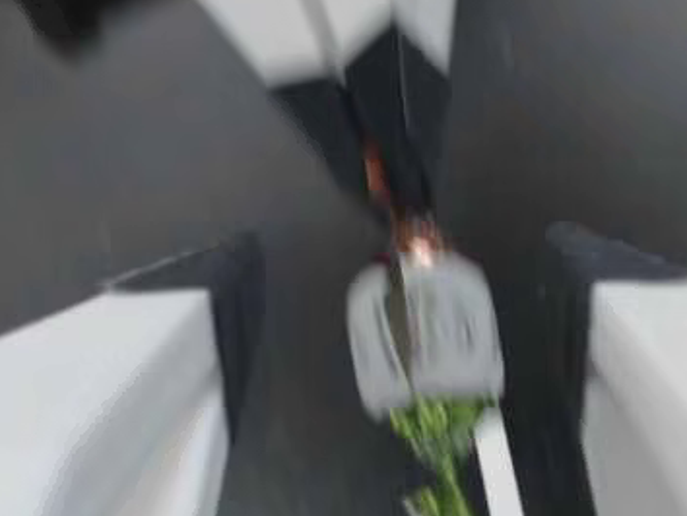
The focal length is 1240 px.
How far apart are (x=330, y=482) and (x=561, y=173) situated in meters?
0.127

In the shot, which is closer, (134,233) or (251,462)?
(251,462)

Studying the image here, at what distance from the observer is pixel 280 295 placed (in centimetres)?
41.1

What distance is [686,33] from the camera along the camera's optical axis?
423mm

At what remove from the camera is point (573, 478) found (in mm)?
348

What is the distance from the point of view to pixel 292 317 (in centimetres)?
40.5

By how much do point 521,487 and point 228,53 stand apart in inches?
8.49

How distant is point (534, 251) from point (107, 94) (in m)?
0.189

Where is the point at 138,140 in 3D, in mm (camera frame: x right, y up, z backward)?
(-77, 44, -467)

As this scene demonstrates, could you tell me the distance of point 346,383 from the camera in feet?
1.267

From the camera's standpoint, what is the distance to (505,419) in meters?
0.364

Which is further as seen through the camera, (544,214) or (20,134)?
(20,134)

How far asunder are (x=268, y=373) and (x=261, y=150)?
9.2 cm

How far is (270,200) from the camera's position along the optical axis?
0.434 m

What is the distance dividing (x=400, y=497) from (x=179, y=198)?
0.481 feet

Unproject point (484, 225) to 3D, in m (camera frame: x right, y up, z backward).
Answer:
(0.046, 0.010, -0.404)

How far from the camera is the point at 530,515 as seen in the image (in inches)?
13.59

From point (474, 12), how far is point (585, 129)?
0.071 metres

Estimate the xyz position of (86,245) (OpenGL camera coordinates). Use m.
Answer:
(-0.092, 0.004, -0.446)

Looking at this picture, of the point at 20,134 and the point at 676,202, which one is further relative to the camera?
the point at 20,134

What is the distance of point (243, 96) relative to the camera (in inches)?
18.29
